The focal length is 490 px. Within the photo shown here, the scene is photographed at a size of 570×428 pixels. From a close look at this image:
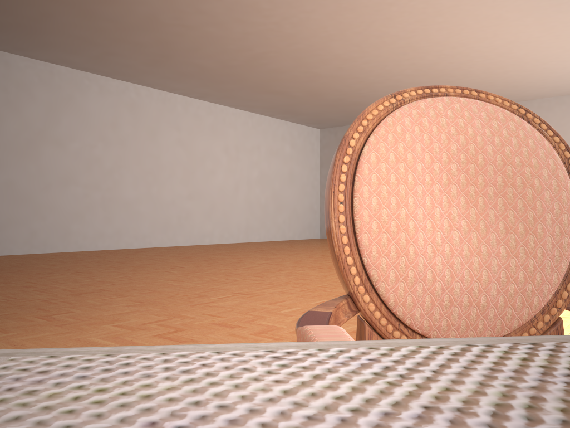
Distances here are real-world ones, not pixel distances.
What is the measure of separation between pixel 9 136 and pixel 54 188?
4.40ft

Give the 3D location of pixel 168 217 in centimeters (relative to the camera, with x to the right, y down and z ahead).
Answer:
(-301, -8, 1281)

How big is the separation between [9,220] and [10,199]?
1.34ft

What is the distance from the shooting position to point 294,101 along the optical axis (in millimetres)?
13761

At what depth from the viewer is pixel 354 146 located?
2.27 ft

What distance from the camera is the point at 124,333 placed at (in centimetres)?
312

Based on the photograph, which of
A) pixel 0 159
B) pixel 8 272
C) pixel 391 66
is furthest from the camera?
pixel 391 66

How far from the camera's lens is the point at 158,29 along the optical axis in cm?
854

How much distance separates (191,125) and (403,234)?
13.2m

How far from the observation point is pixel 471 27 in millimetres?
8436

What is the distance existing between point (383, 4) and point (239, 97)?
6.46 m

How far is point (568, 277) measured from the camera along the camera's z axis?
27.4 inches

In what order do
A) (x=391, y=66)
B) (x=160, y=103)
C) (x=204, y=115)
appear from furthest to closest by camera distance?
(x=204, y=115)
(x=160, y=103)
(x=391, y=66)

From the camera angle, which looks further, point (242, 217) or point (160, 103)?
point (242, 217)

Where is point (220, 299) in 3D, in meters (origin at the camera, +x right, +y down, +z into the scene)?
(-0.58, 0.71, 4.43)

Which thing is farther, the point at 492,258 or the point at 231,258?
the point at 231,258

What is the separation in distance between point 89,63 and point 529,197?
36.8 feet

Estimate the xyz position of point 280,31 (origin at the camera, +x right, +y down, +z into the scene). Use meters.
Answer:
(-0.08, -3.30, 8.64)

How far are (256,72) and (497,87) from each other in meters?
6.09

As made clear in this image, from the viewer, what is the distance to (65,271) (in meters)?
6.83

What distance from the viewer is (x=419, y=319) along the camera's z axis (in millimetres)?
671

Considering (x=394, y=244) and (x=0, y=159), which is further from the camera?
(x=0, y=159)

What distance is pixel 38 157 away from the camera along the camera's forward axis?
10213 millimetres
